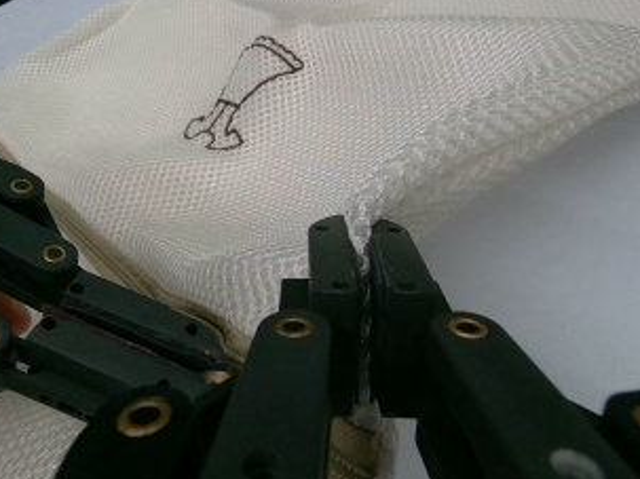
Camera-to-point (624, 380) range?
(a) 9.9 cm
(b) 14.0 cm
b

Give the depth of point (632, 309) relative to the camera.
(a) 110.6 cm
(b) 15.2 cm
(c) 29.5 cm
(d) 57.1 cm
b

Checking: how far is point (624, 117) from my camera right now?
(a) 35.8 cm
(b) 11.5 cm
(c) 20.3 cm
c

